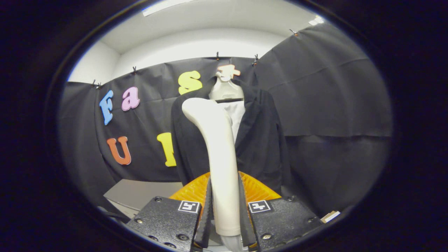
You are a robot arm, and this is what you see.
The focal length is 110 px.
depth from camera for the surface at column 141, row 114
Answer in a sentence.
I'd say 67.4 centimetres.
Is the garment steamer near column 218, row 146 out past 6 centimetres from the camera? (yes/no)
Yes.
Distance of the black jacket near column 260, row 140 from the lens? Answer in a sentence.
It's roughly 39.1 centimetres from the lens.
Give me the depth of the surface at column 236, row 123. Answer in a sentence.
It's about 38.2 centimetres away.
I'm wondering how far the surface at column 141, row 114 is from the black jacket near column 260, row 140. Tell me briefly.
Close to 84.5 centimetres.
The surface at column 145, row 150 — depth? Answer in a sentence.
I'd say 69.2 centimetres.
